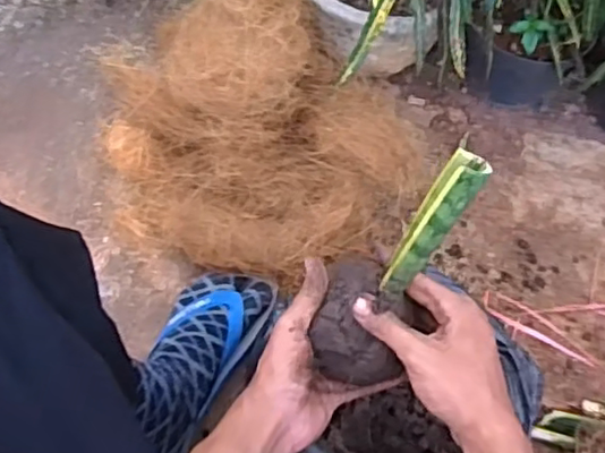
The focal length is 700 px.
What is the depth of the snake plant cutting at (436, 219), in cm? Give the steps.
Opposite edges: (477, 155), (388, 294)
Actual size ≈ 10.7 cm
Size in the image = √((477 − 388)² + (294 − 155)²) = 165 px
Depth = focal length × actual size ÷ size in the image = 700 × 10.7 ÷ 165 = 45.4 cm
